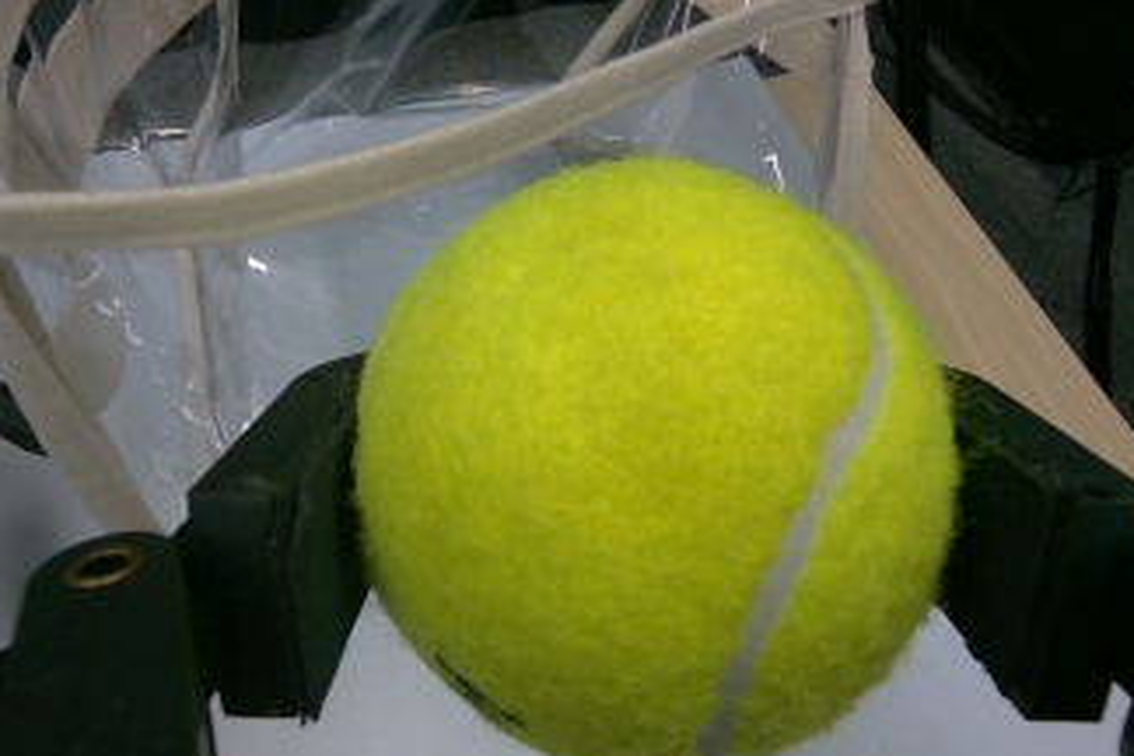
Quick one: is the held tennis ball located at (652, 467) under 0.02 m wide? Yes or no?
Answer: no
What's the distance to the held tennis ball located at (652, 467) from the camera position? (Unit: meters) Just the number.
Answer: 0.049
